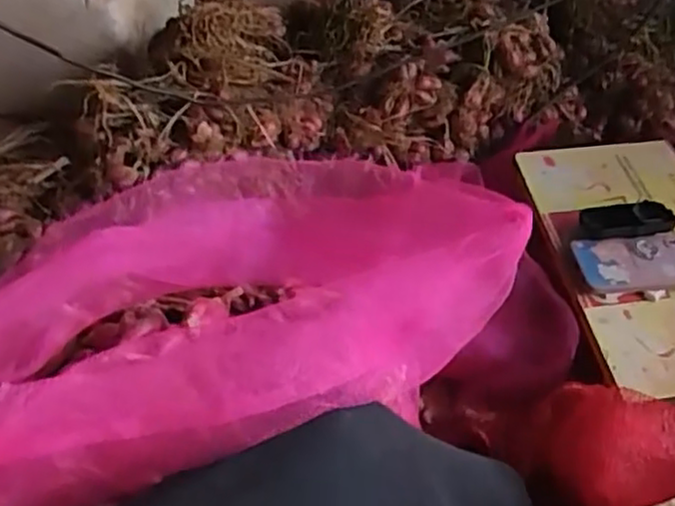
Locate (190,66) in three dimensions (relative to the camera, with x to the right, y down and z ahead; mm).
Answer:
(-219, -280, 1017)

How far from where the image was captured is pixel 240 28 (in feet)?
3.514

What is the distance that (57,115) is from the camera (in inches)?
49.64

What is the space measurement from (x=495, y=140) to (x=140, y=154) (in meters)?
0.537

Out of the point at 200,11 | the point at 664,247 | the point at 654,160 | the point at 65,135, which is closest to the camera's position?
the point at 664,247

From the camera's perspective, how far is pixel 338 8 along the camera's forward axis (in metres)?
1.062

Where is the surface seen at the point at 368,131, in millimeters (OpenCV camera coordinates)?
(49, -187, 1039)

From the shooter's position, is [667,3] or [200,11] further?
[667,3]

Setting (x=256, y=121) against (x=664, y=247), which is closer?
(x=664, y=247)

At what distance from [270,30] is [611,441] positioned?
0.795 metres

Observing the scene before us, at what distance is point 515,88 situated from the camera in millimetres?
1051

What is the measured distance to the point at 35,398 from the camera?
38.4 cm

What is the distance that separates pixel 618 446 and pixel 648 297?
0.805ft

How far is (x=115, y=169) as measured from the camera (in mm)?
939

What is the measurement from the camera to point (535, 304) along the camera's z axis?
793 millimetres

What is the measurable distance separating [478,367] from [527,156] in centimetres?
33.7

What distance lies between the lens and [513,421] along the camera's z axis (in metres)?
0.781

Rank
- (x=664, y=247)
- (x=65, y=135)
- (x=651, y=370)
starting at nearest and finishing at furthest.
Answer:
(x=651, y=370) → (x=664, y=247) → (x=65, y=135)

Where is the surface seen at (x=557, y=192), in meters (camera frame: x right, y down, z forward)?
(0.305, -0.085, 0.939)

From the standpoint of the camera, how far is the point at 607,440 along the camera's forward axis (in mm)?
623

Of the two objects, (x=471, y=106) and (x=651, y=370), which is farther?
(x=471, y=106)

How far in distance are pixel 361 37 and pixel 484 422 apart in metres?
0.587

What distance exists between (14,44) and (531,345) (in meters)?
0.963
